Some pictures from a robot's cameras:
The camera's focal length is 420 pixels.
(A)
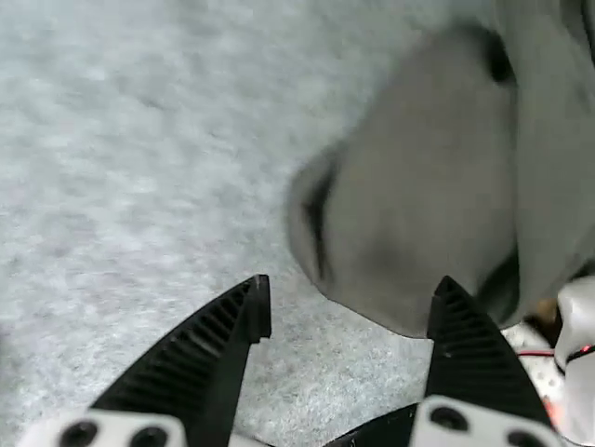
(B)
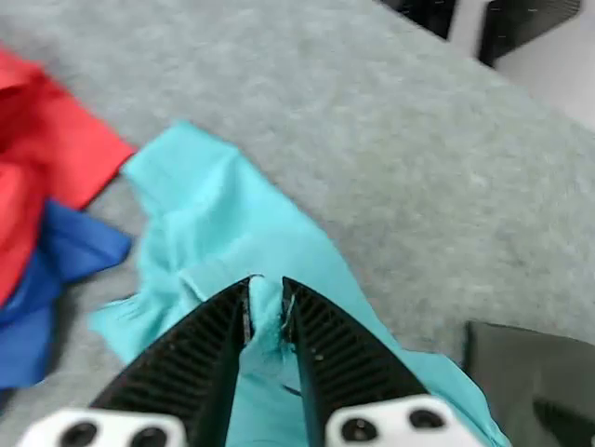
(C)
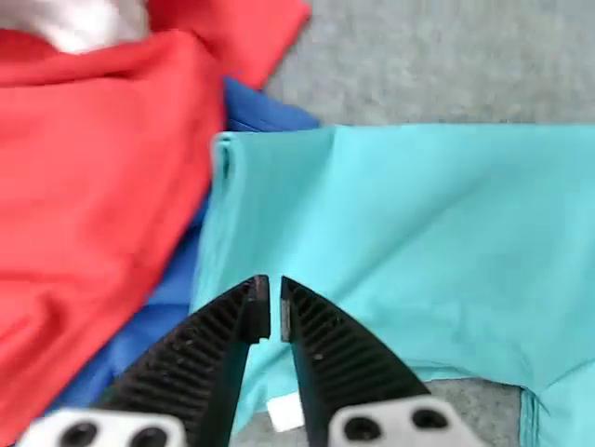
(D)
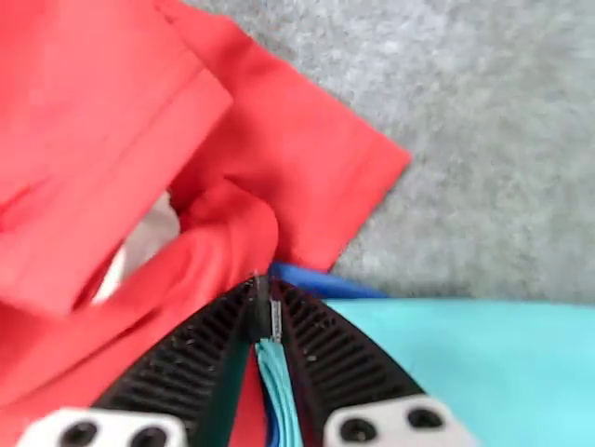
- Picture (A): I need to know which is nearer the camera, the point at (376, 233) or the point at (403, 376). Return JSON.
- {"answer": "point at (376, 233)"}
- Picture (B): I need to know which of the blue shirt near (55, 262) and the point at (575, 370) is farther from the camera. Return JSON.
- {"answer": "point at (575, 370)"}
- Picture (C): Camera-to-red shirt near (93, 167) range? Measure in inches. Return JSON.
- {"answer_in": 7}
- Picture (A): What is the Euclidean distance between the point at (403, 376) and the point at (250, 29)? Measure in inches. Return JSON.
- {"answer_in": 8}
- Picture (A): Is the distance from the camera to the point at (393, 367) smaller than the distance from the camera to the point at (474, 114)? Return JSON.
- {"answer": false}
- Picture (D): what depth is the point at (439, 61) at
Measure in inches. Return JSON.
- {"answer_in": 6}
